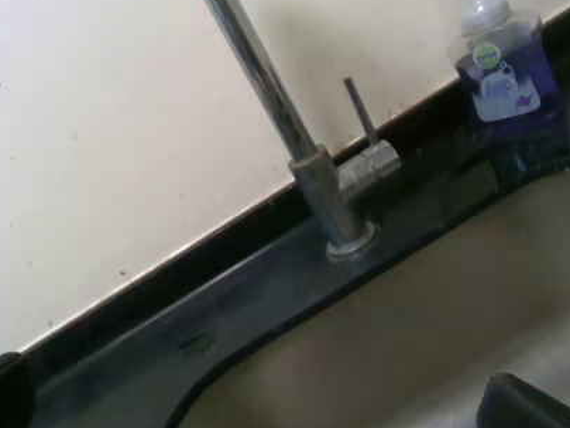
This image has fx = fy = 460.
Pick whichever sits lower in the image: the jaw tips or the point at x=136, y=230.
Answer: The jaw tips.
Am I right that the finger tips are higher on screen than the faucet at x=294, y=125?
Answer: Nope.
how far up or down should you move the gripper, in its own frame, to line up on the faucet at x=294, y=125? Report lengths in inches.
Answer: 1.4 in down.
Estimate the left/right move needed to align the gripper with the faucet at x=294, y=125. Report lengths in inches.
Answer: 1.0 in to the right.
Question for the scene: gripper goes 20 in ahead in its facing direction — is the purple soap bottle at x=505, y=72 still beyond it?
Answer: Nope.
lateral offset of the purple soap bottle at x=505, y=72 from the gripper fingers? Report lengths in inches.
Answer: 8.7 in to the right.
